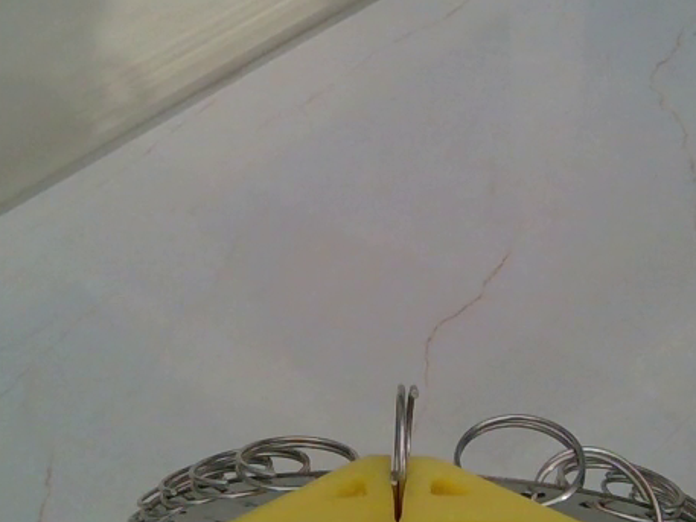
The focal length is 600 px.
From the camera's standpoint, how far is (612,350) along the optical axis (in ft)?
0.927

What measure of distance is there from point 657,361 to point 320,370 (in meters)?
0.167

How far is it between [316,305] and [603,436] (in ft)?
0.540

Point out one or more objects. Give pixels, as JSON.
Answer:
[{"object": "upright small ring", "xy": [402, 428]}, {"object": "keyring", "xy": [620, 501]}]

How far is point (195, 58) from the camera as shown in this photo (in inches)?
19.67

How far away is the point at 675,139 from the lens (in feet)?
1.150

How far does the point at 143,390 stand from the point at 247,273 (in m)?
0.088

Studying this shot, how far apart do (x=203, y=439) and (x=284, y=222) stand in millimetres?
142

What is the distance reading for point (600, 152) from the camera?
358mm

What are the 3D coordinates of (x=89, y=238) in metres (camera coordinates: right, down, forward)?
(-0.175, -0.015, 0.420)

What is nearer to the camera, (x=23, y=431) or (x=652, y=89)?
(x=23, y=431)

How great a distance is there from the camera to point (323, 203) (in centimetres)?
38.7

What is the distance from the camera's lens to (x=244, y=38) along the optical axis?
51.2cm

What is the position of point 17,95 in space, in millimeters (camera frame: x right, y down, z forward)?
(-238, -120, 448)

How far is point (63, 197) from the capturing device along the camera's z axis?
45.3 centimetres

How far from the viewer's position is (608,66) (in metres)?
0.401

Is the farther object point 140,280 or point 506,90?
point 506,90

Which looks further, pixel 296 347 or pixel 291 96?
pixel 291 96
